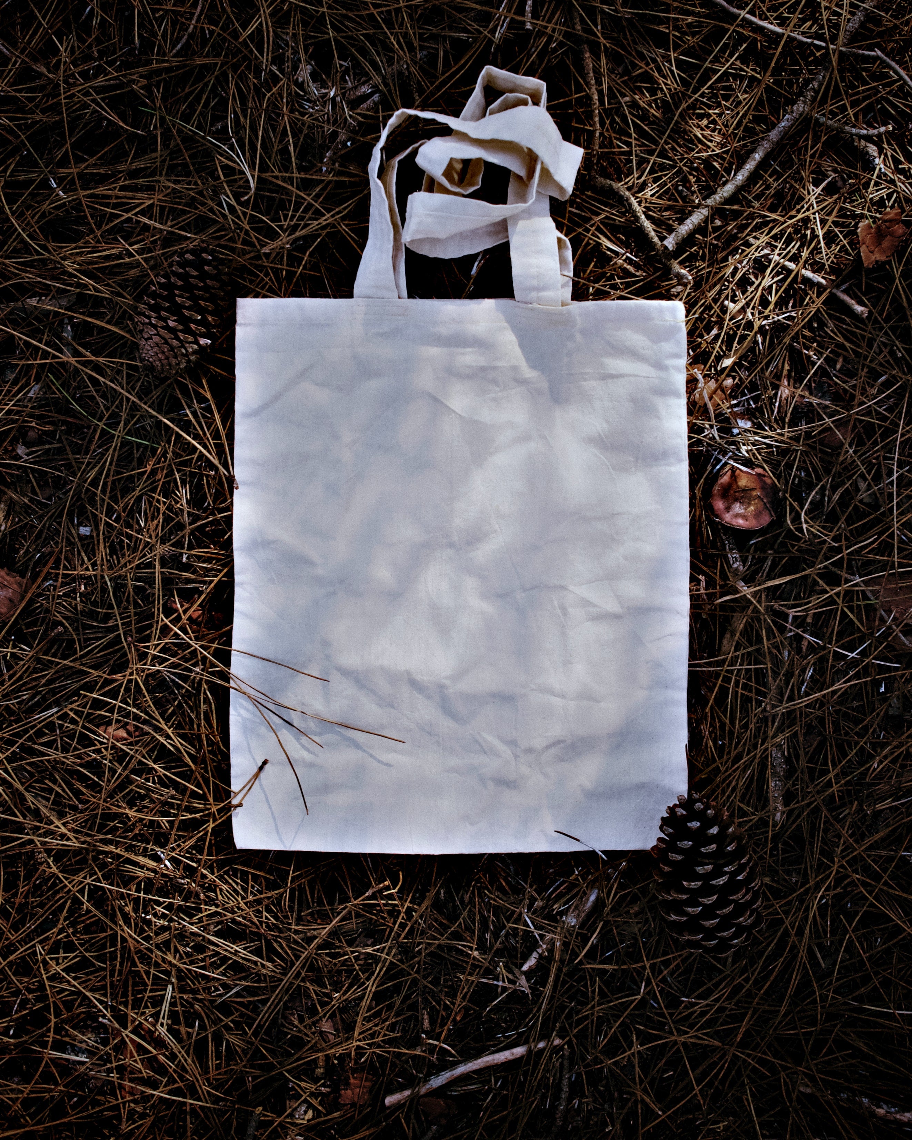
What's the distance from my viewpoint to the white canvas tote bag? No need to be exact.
~58 centimetres
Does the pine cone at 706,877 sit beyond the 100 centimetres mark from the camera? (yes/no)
No
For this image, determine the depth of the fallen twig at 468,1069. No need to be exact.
~59 centimetres
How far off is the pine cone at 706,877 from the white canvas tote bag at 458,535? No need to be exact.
~32 centimetres
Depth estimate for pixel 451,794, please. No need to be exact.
~58 centimetres
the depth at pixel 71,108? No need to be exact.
~60 centimetres
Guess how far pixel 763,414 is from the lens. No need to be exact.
~61 centimetres
